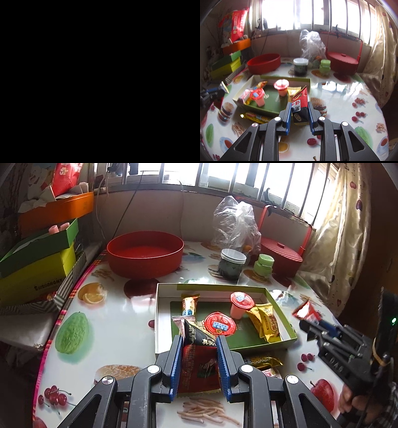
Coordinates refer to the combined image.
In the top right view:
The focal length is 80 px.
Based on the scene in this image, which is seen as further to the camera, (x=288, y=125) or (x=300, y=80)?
(x=300, y=80)

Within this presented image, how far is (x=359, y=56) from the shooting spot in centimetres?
33.9

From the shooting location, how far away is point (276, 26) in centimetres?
45.6

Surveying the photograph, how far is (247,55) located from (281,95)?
58.6cm

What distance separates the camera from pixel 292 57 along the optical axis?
1.855ft

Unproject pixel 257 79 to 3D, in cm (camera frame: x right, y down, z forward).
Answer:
(-18.0, -2.1, 29.6)

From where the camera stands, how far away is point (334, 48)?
0.49 m

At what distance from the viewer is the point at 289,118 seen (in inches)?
3.41

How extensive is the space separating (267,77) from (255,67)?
0.12m

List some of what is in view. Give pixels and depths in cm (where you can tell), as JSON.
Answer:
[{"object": "yellow packet", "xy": [255, 116], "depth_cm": 15.5}, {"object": "red round basin", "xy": [264, 63]}, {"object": "green-lined shallow box", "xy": [308, 80], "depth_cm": 26.5}]

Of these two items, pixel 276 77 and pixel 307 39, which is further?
pixel 307 39

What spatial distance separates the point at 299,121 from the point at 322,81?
24.5 cm

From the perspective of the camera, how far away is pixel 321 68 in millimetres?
343

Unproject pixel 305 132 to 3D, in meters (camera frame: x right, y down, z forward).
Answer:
(0.015, 0.112, 0.152)

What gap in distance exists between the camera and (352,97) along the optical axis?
0.752 ft

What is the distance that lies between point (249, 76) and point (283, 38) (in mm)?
380

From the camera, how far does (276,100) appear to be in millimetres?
230

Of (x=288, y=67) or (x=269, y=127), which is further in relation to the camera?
(x=288, y=67)
